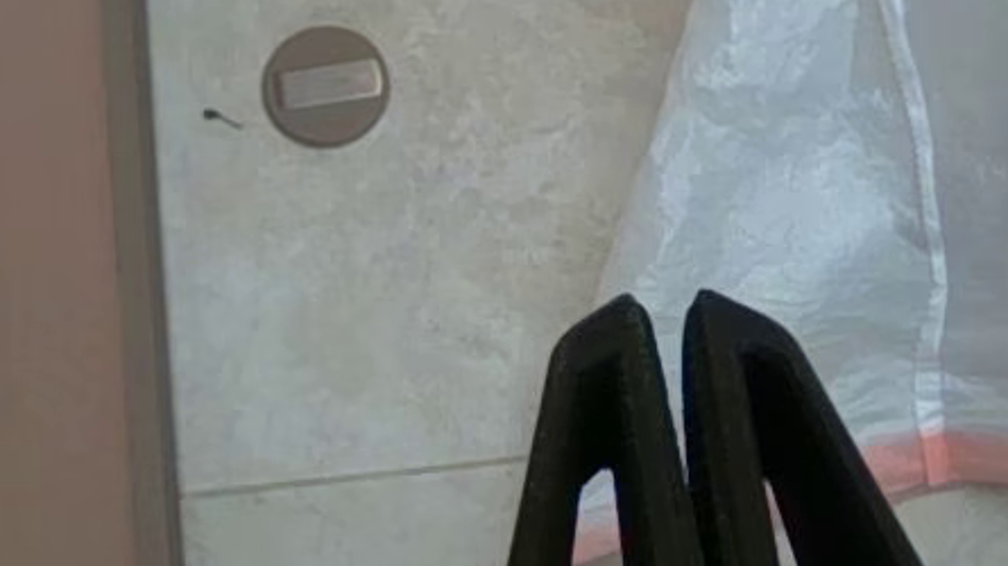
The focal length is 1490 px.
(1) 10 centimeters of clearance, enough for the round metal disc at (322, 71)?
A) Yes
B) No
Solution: A
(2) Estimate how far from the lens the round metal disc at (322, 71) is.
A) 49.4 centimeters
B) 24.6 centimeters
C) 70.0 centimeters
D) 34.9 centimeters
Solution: C
